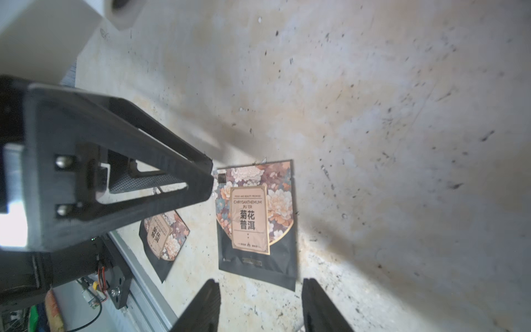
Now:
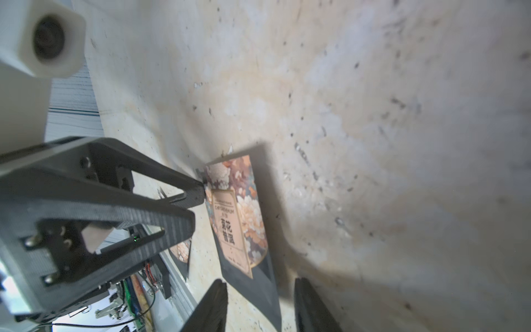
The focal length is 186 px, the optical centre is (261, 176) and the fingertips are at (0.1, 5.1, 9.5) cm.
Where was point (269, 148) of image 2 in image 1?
[300, 165]
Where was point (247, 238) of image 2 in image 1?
[272, 221]
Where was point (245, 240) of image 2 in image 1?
[269, 223]
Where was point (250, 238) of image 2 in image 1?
[275, 221]
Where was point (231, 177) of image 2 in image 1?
[265, 176]
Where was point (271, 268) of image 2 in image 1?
[290, 241]
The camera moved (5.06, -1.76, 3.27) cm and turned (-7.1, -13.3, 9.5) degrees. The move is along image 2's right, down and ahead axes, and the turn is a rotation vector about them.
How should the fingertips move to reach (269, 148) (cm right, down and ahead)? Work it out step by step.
Same point in image 1: (300, 165)
Lens distortion: small
Without the rotation = (300, 165) rotated by (7.1, 13.3, -9.5) degrees = (345, 129)
Parallax in x = 345 - 269 = 76 px
Pixels from centre = 345 - 261 = 84 px
Depth = (focal length * move right - pixels from centre * move ahead) / parallax = (186 * 5.06 - 84 * 3.27) / 76 = (941.16 - 274.68) / 76 = 666.48 / 76 = 8.8 cm
Right of the camera = (x - centre x) * depth / focal length = (269 - 261) * 8.8 / 186 = 0.4 cm
Down from the camera = (y - centre y) * depth / focal length = (148 - 176) * 8.8 / 186 = -1.3 cm
Offset = (right, down, depth) - fingertips = (0.4, -1.3, 8.8) - (0.1, 5.1, 9.5) = (0.3, -6.4, -0.7) cm
Between the fingers? no
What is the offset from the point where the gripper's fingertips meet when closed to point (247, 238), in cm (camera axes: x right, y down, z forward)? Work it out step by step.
Same point in image 1: (272, 221)
Lens distortion: small
Without the rotation = (272, 221) rotated by (7.1, 13.3, -9.5) degrees = (322, 193)
Parallax in x = 322 - 247 = 75 px
Pixels from centre = 322 - 261 = 61 px
Depth = (focal length * move right - pixels from centre * move ahead) / parallax = (186 * 5.06 - 61 * 3.27) / 75 = (941.16 - 199.47) / 75 = 741.69 / 75 = 9.9 cm
Right of the camera: about -0.7 cm
Down from the camera: about 3.1 cm
Offset = (right, down, depth) - fingertips = (-0.7, 3.1, 9.9) - (0.1, 5.1, 9.5) = (-0.8, -2.0, 0.4) cm
Between the fingers? maybe
